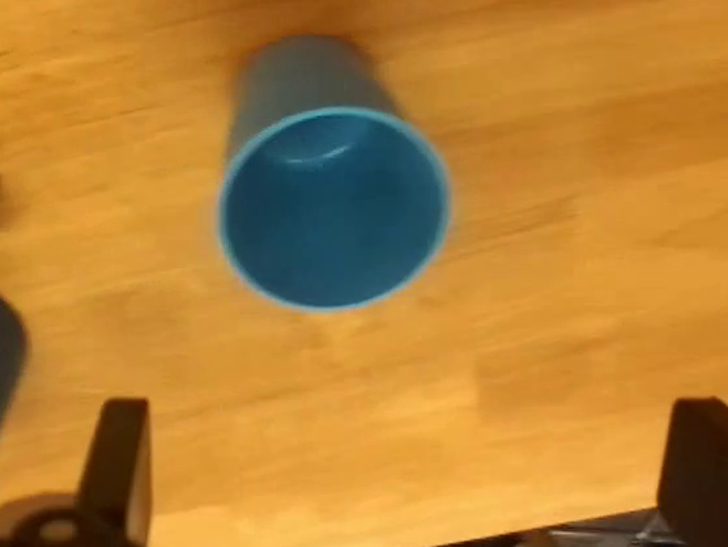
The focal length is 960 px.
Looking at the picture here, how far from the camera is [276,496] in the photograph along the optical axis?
505mm

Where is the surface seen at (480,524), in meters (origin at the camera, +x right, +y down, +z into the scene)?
(0.064, 0.140, 0.540)

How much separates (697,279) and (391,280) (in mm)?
190

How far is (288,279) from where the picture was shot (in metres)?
0.334

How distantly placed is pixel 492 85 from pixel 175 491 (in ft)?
0.859

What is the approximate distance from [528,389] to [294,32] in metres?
0.219

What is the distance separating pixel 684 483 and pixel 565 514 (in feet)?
1.309

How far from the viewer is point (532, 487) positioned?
0.527 meters

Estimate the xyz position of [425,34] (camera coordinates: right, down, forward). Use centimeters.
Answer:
(2.2, -8.8, 36.5)

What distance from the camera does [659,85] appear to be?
39.3 cm

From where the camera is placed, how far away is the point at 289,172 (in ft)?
1.240

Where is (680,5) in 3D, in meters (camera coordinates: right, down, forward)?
(0.114, -0.097, 0.374)

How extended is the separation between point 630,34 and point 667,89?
30mm

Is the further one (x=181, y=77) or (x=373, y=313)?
(x=373, y=313)

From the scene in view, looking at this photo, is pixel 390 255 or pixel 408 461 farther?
pixel 408 461

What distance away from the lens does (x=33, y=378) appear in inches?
17.06

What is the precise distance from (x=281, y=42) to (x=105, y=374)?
0.181 metres

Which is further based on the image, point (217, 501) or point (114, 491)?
point (217, 501)

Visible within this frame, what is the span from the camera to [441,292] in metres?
0.439

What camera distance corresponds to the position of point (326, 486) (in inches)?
19.87

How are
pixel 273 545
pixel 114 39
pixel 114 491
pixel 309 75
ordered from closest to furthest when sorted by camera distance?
pixel 114 491 → pixel 309 75 → pixel 114 39 → pixel 273 545

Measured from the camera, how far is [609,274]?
1.464 ft

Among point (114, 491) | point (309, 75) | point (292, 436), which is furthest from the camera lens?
point (292, 436)
